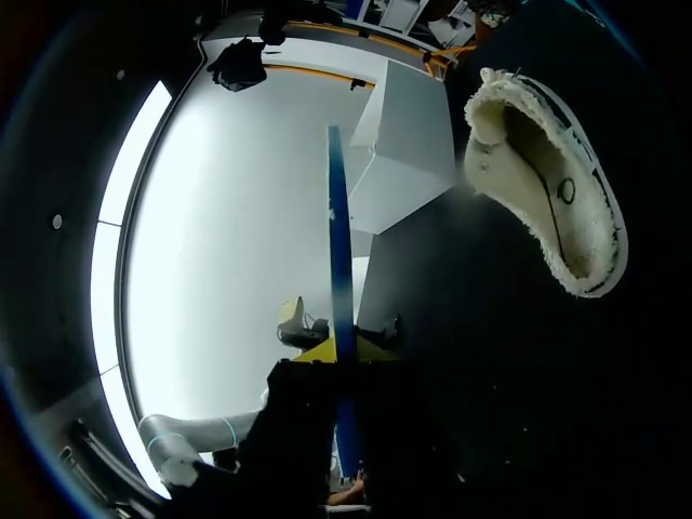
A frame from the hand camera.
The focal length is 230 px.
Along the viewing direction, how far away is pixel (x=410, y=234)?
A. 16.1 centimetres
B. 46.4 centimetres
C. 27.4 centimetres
B.
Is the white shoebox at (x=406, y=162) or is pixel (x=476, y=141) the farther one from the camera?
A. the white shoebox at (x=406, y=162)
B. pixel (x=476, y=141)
A.
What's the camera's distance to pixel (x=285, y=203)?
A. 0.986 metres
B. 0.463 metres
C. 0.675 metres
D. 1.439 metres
D.
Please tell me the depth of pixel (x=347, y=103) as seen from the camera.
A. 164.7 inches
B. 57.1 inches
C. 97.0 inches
B.
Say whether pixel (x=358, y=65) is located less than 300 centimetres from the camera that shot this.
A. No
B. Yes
B.
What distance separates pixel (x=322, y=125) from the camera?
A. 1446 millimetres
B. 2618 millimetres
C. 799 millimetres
A.
